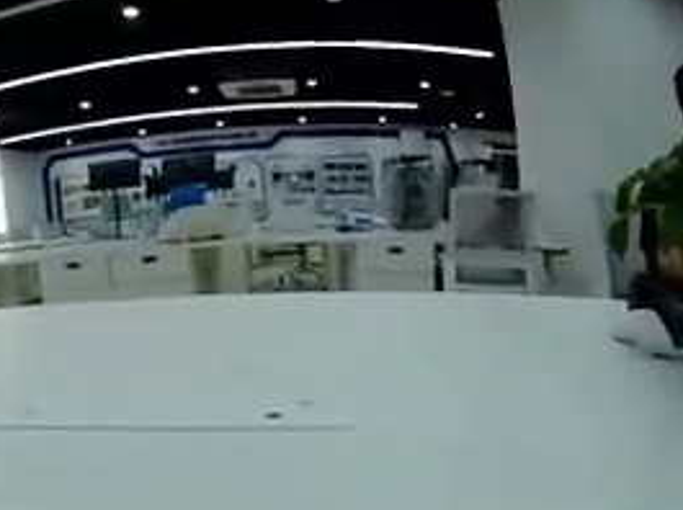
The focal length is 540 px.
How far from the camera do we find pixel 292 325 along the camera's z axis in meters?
0.695

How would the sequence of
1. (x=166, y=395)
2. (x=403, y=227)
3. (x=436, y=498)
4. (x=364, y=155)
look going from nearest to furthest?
(x=436, y=498), (x=166, y=395), (x=403, y=227), (x=364, y=155)

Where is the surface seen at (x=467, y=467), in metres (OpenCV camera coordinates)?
(0.084, 0.123, 0.315)

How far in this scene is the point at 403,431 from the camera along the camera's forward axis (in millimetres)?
370

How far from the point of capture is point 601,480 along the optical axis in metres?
0.298

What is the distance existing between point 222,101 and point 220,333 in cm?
570.2

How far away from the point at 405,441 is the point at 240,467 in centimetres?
11.5

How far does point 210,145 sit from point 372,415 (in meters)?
6.031

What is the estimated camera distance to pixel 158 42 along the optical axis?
194.06 inches

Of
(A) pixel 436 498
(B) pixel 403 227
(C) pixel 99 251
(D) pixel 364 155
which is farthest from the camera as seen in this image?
(D) pixel 364 155

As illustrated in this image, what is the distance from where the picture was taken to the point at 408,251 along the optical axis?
270.5 centimetres

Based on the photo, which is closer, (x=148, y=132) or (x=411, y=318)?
(x=411, y=318)

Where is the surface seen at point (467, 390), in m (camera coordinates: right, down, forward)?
(0.114, 0.110, 0.461)

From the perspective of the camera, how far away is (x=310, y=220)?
342.0 cm

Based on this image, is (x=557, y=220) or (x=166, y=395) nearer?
(x=166, y=395)

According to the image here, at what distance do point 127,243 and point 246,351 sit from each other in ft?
7.221

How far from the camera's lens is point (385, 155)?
21.436ft

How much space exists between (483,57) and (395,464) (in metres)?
6.018

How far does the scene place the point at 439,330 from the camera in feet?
2.236

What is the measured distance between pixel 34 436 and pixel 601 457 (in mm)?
408

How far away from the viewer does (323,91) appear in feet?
20.668

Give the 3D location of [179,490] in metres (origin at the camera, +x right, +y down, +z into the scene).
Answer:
(-0.087, 0.130, 0.271)

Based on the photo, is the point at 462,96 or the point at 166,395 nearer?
the point at 166,395
